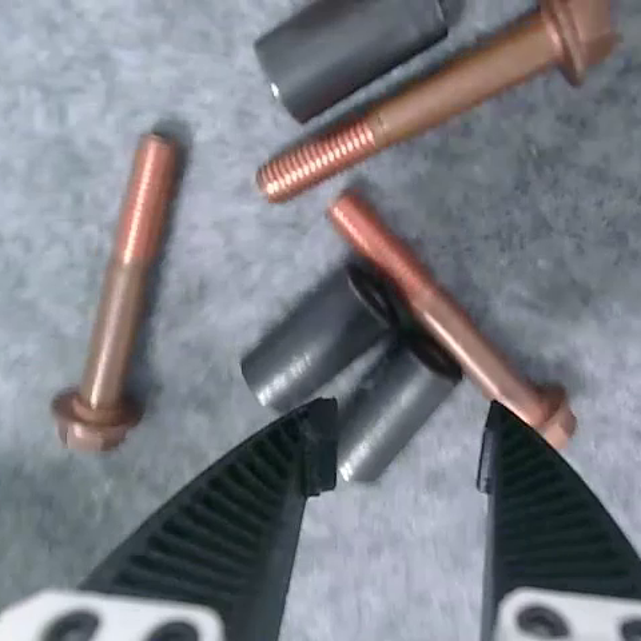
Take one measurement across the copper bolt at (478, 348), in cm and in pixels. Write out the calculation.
True size ≈ 7.4 cm
Opposite edges: (332, 209), (570, 436)
Apparent size = √((570 − 332)² + (436 − 209)²) = 329 px
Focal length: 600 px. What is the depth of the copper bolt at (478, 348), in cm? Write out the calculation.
Depth = focal length × true size ÷ apparent size = 600 × 7.4 ÷ 329 = 13.5 cm
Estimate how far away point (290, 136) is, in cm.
13.2
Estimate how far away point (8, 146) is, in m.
0.136
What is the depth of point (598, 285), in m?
0.139
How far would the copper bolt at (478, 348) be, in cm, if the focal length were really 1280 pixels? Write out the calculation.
Depth = focal length × true size ÷ apparent size = 1280 × 7.4 ÷ 329 = 28.8 cm
